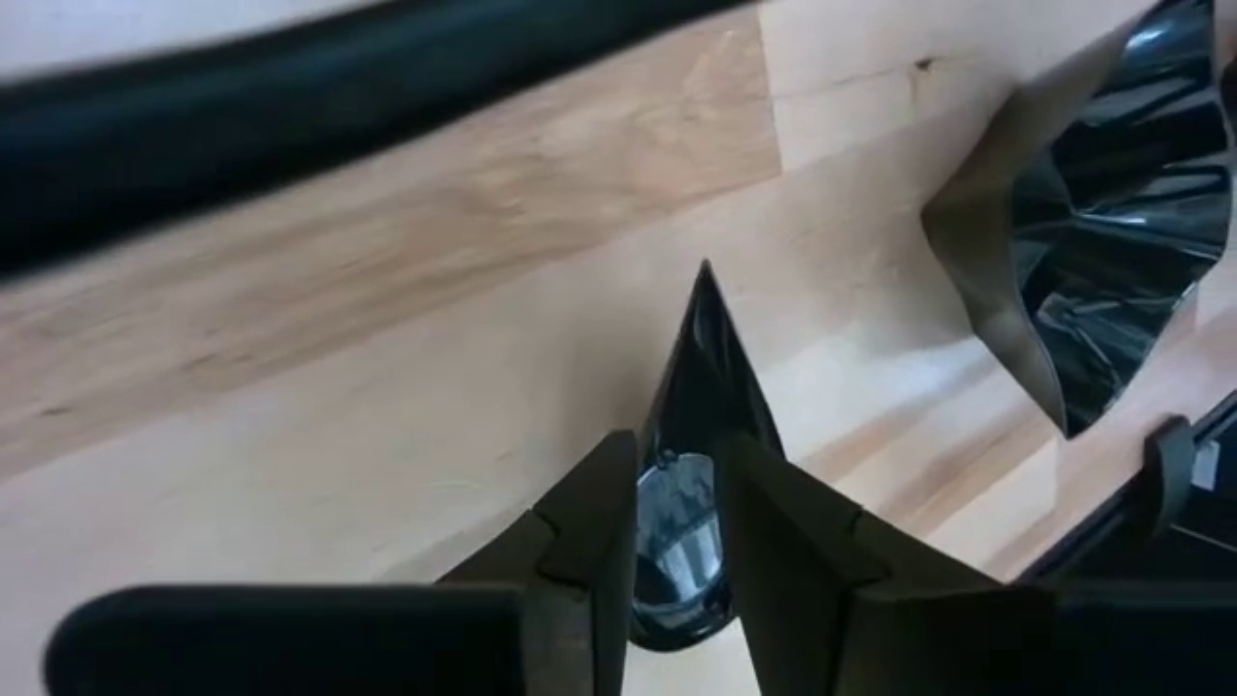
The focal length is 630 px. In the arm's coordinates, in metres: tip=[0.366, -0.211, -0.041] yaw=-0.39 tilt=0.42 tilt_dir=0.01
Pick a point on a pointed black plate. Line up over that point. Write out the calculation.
Pointed black plate: pixel (698, 418)
Spot straight below the gripper: (647, 439)
Gap right in the image ≈ 0.011 m
Gap up in the image ≈ 0.002 m
Image right, in the arm's axes = (cos(yaw), sin(yaw)) = (cos(-0.39), sin(-0.39)) = (0.925, -0.380)
Image up, in the arm's axes = (-sin(yaw), cos(yaw)) = (0.380, 0.925)
Move = gap right * image right + gap up * image up = 0.011 * (0.925, -0.380) + 0.002 * (0.380, 0.925) = (0.011, -0.002) m
New position = tip + move = (0.366, -0.211) + (0.011, -0.002) = (0.377, -0.213) m
Length of the move = sqrt(0.011^2 + (-0.002)^2) = 0.011 m
Lined up before moving (within 0.02 m)? 0.011 < 0.02, so yes
